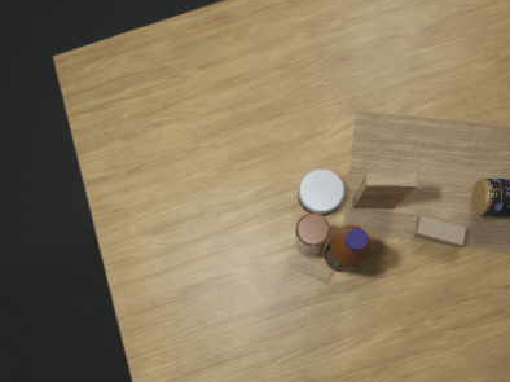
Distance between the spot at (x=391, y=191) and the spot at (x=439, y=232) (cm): 14.4
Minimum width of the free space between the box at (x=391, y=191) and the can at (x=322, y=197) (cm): 1.8
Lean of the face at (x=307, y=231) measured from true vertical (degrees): 89
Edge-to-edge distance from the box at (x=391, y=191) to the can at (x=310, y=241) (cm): 7.8
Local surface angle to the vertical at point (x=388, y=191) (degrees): 1
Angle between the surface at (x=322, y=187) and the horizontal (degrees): 0
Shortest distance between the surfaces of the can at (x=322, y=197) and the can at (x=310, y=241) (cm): 2.5
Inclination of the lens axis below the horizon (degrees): 73
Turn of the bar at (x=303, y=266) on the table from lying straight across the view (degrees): 26
